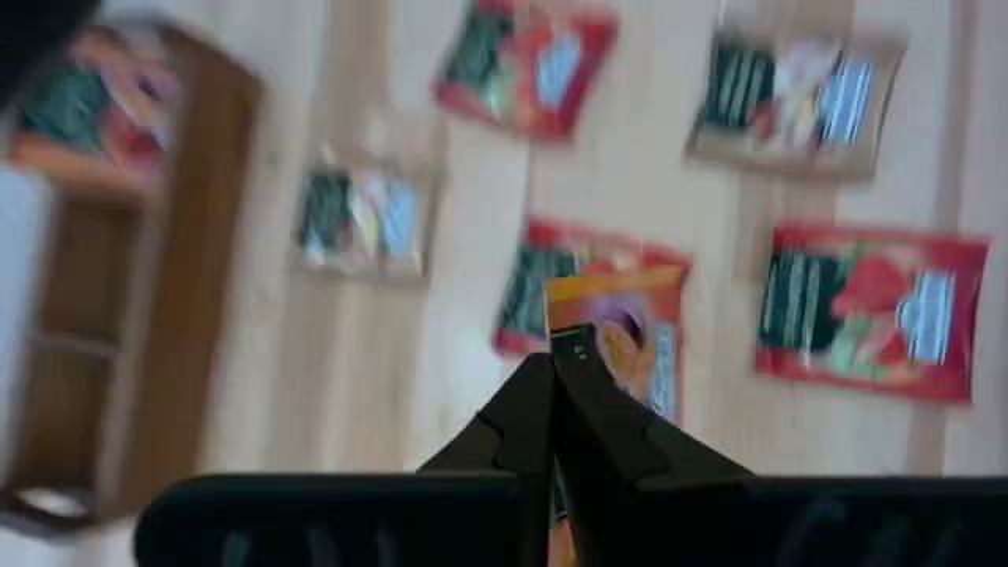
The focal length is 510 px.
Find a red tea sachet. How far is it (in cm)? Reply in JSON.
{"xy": [873, 289], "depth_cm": 20.0}
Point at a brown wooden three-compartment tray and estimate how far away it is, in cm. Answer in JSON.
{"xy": [145, 175], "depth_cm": 25.6}
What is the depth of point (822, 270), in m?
0.21
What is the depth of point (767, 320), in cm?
21.1
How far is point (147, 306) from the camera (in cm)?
23.9
